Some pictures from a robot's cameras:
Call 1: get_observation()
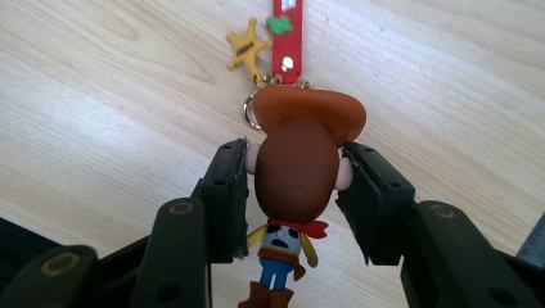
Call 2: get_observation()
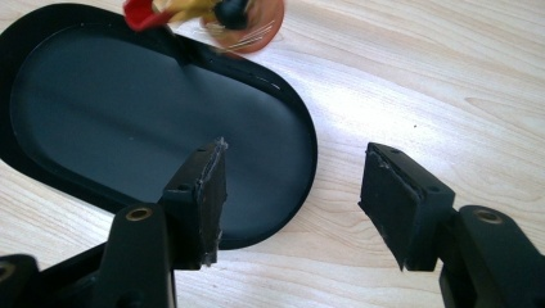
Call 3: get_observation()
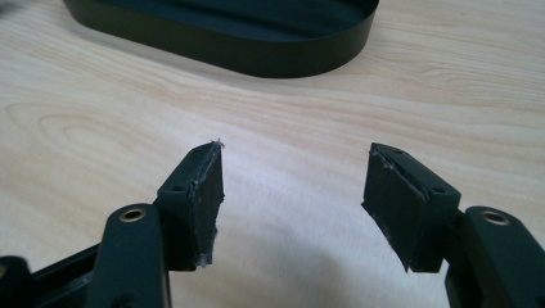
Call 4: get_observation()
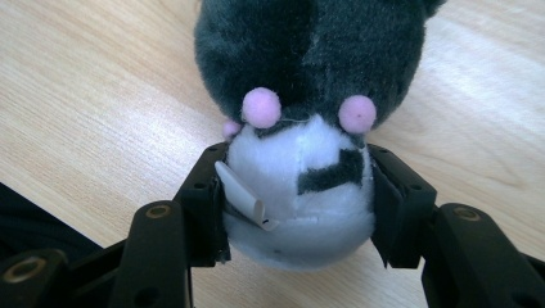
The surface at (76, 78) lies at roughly 6.0 in from the camera.
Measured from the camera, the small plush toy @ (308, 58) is 2.7 in away.
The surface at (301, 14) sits 2.6 in from the camera.
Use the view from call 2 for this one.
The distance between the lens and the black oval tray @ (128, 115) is 10.0 in.
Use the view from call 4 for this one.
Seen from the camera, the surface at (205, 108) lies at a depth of 5.6 in.
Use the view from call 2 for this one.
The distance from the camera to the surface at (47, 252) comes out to 9.7 in.
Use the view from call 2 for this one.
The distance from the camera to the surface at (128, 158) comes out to 9.9 in.
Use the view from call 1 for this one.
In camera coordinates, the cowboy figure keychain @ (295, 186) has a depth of 3.3 in.
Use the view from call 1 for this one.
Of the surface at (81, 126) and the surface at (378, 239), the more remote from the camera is the surface at (81, 126).
